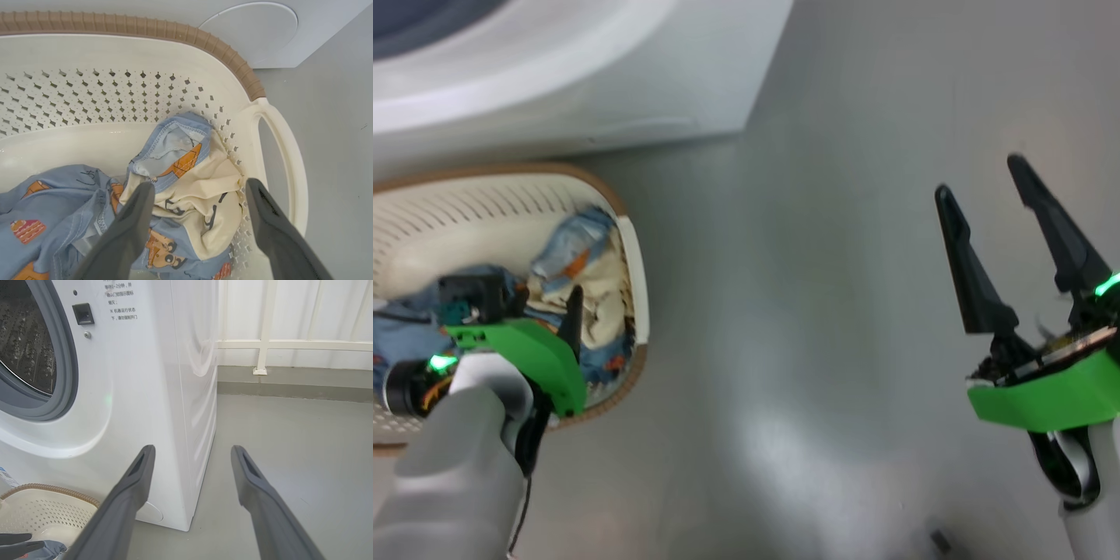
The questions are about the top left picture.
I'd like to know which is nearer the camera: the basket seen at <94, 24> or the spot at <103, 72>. The basket seen at <94, 24>
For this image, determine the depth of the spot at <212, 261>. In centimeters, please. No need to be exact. Approximately 18 centimeters
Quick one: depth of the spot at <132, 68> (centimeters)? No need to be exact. Approximately 19 centimeters
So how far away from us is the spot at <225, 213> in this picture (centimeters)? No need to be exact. Approximately 17 centimeters
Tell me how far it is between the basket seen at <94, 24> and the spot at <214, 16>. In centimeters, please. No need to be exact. Approximately 9 centimeters
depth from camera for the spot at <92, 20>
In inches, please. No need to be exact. Approximately 6 inches
